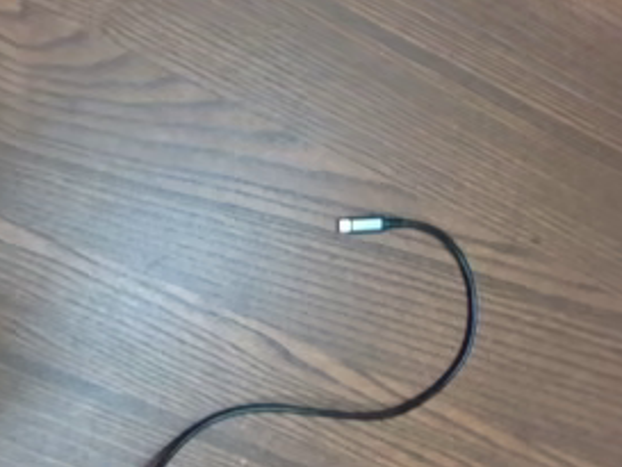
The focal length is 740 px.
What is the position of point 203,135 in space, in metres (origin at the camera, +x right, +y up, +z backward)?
(-0.067, 0.061, -0.462)

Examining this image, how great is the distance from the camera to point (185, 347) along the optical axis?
0.449m

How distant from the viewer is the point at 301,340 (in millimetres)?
481

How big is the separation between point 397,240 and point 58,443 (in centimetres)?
25.5

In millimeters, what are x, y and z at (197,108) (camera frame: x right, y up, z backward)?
(-71, 77, -461)

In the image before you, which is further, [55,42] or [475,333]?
[475,333]

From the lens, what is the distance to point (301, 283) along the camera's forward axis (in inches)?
19.01

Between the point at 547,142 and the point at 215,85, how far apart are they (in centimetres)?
24.3

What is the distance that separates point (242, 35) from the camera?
47.6cm

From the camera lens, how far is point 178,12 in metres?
0.460

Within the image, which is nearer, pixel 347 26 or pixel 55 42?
pixel 55 42

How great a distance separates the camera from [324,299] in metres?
0.489

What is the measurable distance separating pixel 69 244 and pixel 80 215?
1.9cm

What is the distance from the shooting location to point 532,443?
0.547 metres

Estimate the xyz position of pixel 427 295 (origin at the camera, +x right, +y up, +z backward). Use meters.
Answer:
(0.075, -0.042, -0.519)

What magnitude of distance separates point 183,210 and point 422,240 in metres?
0.166

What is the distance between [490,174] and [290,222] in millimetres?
151

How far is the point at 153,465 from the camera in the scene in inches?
17.19

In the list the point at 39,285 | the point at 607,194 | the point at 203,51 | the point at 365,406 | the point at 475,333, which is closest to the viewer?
the point at 39,285

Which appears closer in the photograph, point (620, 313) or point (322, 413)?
point (322, 413)

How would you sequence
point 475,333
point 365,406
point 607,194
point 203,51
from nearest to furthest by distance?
point 203,51 < point 365,406 < point 475,333 < point 607,194

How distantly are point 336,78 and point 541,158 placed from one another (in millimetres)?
162

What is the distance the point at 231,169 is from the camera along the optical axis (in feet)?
1.535
